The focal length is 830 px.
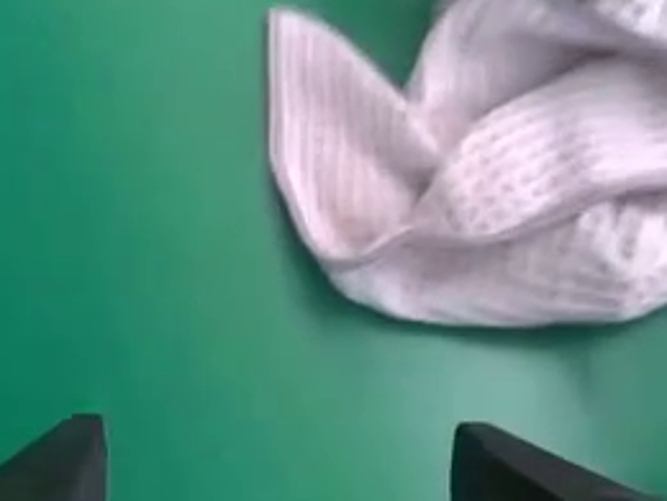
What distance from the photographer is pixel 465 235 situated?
33.7cm

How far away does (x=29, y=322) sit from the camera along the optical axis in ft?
1.075

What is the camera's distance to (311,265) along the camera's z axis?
33.8cm

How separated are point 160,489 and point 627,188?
20.9cm

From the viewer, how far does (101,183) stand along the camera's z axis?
0.351m

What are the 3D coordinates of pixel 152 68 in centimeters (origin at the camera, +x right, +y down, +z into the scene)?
(-8.2, -8.1, 37.1)

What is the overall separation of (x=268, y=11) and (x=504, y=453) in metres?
0.315

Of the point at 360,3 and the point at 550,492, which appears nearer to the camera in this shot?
the point at 550,492

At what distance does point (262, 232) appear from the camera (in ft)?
1.123

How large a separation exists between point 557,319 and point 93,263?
0.184m

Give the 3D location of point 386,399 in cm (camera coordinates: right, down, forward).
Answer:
(1.9, 5.6, 31.7)

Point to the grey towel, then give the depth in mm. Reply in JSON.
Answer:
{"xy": [532, 137], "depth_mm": 348}

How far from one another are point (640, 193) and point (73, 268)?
0.224 meters

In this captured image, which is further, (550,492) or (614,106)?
(614,106)

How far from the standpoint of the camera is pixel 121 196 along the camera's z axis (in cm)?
34.9

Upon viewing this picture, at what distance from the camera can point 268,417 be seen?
0.313 m

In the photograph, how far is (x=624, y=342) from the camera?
0.331m
